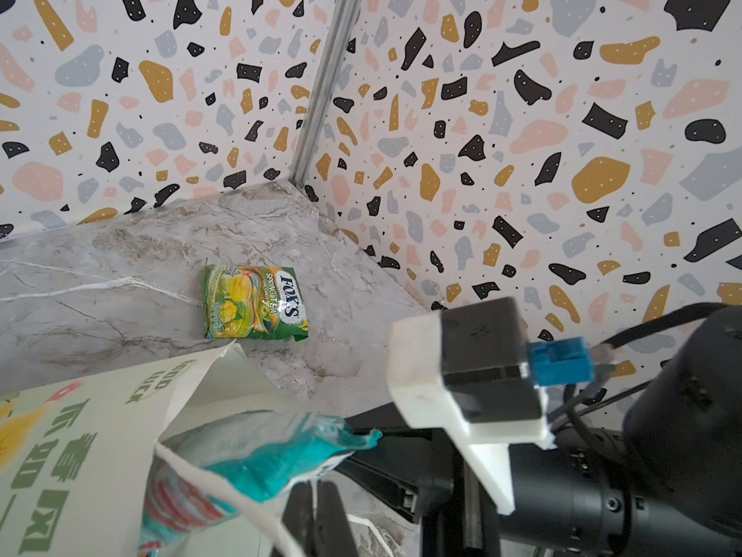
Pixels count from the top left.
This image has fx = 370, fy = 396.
<question>How far back from the lens is the green-yellow packet? Tell me briefly.</question>
<answer>Around 512mm.</answer>
<question>Width across the green-yellow packet, please. Tell me briefly.</question>
<answer>It's about 139mm across.</answer>
